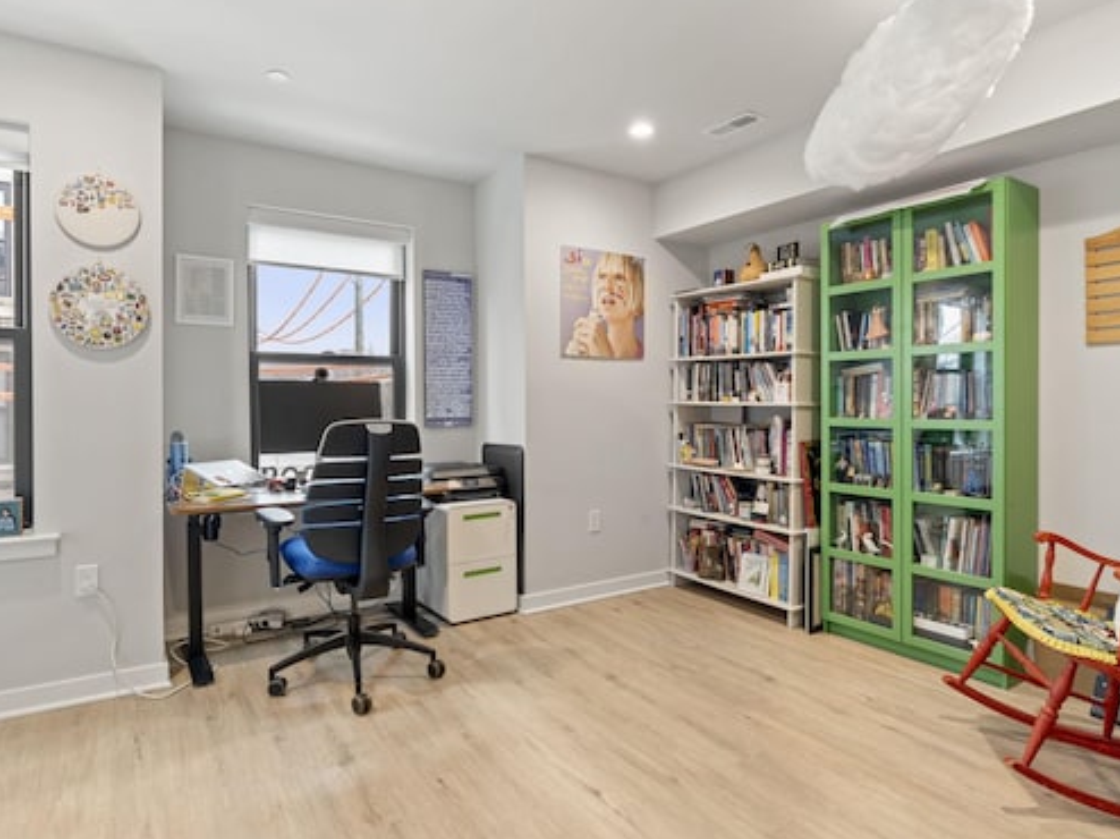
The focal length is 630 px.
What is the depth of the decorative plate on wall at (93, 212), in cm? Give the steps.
Opposite edges: (54, 212), (142, 212)
Real span ≈ 34.4 cm
Span in pixels = 142 − 54 = 88 px
Distance from the camera = focal length × real span / span in pixels = 630 × 34.4 / 88 = 246.3 cm
